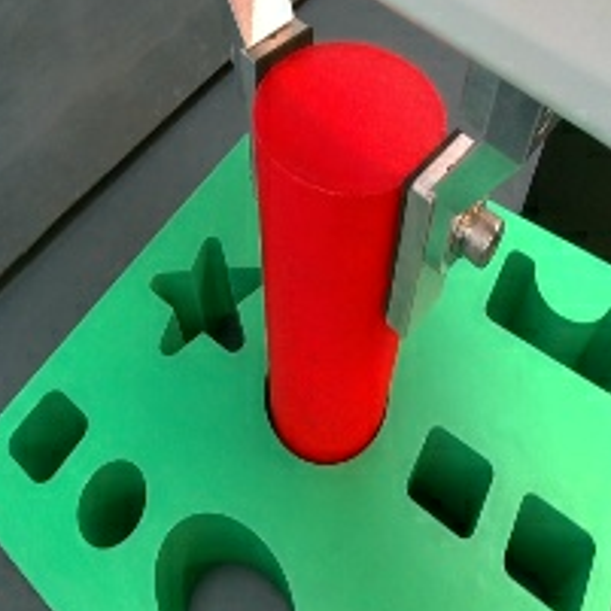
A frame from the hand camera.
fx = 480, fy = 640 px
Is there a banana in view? No, there is no banana in view.
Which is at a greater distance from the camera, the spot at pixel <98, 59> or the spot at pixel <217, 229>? the spot at pixel <98, 59>
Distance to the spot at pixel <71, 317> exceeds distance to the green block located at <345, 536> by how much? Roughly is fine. 13 cm
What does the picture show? A gripper holds a red cylinder upright in a round hole of a green board with other shaped cutouts.
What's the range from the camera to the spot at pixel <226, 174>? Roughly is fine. 25 cm
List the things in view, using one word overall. Shapes
